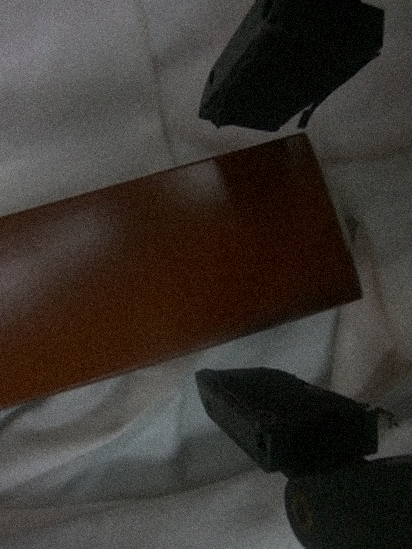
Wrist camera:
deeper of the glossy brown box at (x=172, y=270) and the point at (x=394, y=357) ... point at (x=394, y=357)
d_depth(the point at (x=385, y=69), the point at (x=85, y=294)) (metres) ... 0.053
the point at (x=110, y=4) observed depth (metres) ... 0.127
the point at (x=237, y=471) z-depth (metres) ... 0.148
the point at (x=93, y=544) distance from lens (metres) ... 0.119
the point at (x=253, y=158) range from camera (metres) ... 0.104
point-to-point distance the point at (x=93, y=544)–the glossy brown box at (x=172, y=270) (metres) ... 0.096
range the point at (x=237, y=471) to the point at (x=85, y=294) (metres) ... 0.100
